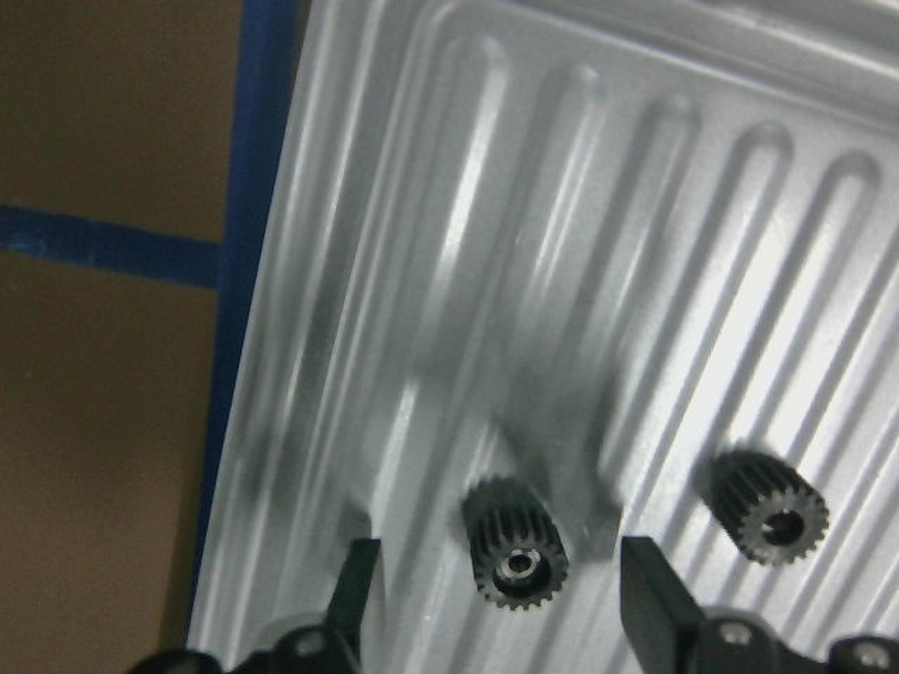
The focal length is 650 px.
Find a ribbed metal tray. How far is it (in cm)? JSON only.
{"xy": [582, 245], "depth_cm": 13.5}
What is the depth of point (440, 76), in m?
0.124
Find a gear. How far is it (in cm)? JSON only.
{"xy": [520, 562], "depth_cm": 15.0}
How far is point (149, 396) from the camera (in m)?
0.143
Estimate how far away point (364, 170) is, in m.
0.129
